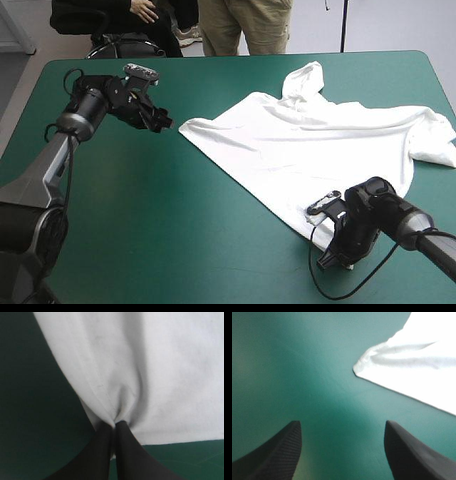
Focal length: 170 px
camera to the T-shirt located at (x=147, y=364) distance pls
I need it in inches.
3.8
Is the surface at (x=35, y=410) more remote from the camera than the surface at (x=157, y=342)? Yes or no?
Yes.
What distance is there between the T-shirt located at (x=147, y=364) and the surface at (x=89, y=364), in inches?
1.3
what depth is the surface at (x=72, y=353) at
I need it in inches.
3.8
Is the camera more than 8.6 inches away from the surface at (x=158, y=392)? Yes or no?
No.
